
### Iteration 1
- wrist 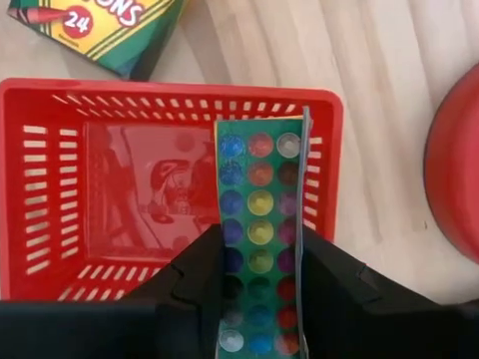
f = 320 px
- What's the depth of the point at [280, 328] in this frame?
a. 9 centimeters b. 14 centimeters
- a

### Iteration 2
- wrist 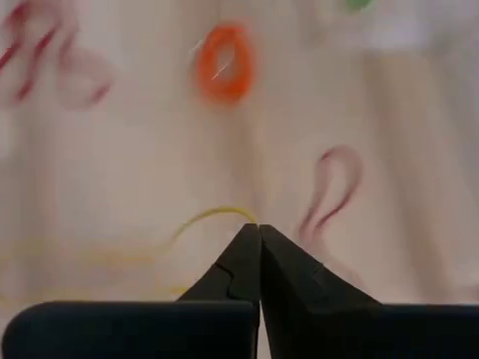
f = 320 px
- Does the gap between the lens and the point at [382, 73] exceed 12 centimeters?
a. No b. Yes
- b

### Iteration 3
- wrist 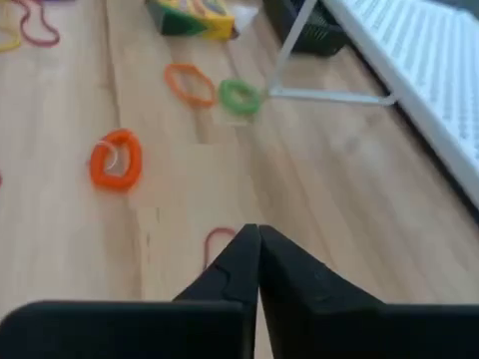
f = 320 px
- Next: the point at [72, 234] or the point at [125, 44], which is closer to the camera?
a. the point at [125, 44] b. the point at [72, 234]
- b
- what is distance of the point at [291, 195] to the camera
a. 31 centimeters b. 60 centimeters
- a
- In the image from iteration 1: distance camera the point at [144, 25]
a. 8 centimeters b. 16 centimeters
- b

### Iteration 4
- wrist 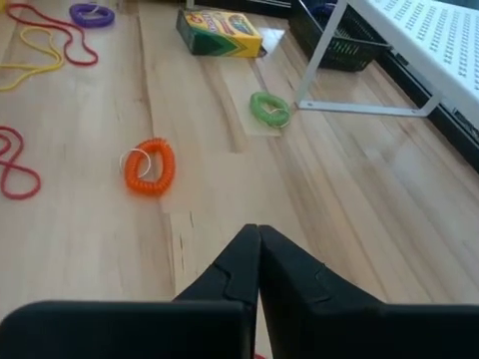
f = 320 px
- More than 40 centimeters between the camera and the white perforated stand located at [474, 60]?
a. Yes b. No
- b
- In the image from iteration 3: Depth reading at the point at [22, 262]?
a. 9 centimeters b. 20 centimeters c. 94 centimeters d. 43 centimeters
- b
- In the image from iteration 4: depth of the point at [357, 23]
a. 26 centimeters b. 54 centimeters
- b
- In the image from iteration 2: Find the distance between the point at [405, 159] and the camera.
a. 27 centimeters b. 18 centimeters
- a
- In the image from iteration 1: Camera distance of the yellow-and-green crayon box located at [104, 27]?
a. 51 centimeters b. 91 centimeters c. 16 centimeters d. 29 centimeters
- c
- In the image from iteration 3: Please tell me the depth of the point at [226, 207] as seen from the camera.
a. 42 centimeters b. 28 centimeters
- b
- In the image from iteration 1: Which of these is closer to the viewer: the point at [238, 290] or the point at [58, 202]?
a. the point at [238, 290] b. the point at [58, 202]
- a
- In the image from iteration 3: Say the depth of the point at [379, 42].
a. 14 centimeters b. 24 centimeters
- b
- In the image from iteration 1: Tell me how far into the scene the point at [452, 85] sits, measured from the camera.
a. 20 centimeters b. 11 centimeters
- a
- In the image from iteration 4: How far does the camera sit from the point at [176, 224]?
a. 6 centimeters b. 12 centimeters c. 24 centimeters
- c
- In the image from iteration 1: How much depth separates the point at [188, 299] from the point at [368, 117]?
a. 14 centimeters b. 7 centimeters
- a
